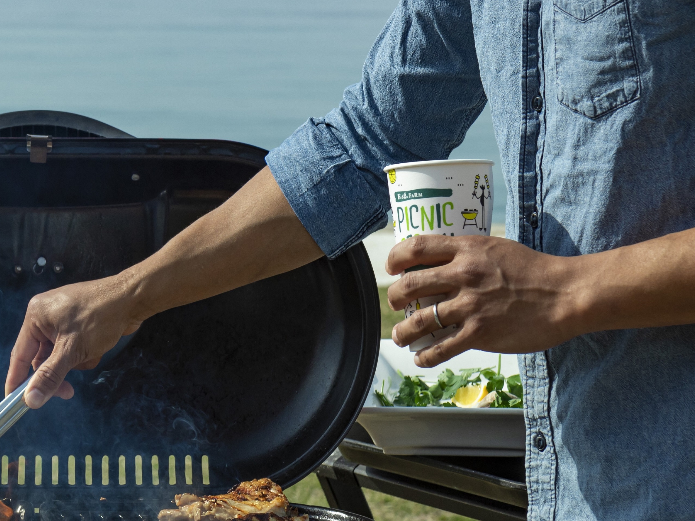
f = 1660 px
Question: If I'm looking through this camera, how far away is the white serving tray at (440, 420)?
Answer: 159.0cm

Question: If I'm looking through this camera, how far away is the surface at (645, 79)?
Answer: 123.7cm

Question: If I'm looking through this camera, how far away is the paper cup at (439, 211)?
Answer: 127.5cm

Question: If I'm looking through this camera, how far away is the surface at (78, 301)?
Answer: 155.2cm

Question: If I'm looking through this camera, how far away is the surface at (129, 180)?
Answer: 164.3cm

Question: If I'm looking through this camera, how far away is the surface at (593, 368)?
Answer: 128.8cm

